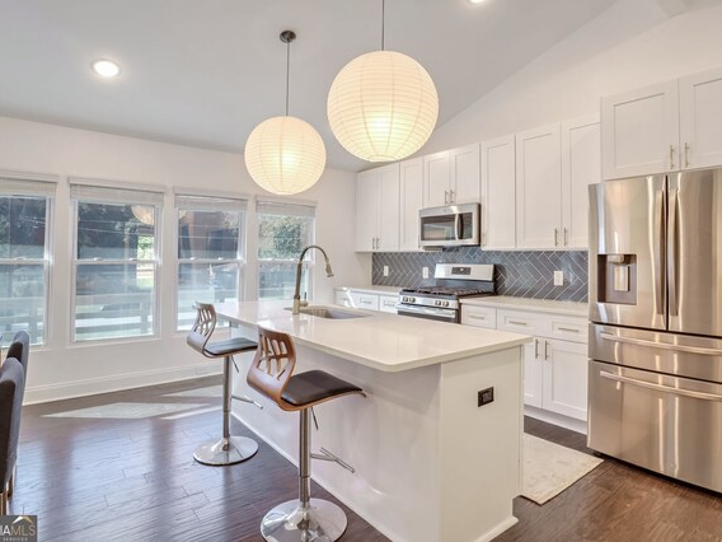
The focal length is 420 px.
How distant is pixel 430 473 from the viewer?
5.75 feet

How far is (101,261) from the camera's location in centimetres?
406

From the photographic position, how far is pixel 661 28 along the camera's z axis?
3.22 m

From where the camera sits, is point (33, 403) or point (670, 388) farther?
point (33, 403)

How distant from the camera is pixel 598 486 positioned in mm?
2398

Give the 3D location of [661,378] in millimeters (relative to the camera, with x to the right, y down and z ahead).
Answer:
(1759, 628, 2460)

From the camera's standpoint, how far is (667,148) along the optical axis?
8.42 feet

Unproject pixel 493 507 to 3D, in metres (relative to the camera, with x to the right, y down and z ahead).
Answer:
(0.62, 1.10, 1.96)

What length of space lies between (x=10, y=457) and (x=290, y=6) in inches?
116

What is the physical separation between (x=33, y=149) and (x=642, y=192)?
4692mm

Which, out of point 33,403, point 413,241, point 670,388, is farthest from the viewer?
point 413,241

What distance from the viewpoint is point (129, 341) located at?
415 cm

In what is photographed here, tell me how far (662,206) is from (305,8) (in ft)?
8.56

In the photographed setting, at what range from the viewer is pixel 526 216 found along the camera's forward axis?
3.66 m

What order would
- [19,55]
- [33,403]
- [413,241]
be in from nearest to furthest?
[19,55] < [33,403] < [413,241]

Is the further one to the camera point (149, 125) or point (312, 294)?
point (312, 294)

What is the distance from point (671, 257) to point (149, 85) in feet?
12.9

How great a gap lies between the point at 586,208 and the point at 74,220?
4.44 metres

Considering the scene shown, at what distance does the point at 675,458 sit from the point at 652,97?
7.11ft

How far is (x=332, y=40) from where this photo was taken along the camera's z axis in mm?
3241

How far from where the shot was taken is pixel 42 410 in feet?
11.5

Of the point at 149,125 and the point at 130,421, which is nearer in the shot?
the point at 130,421

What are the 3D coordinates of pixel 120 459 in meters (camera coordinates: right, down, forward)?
(-1.52, 1.19, 2.68)
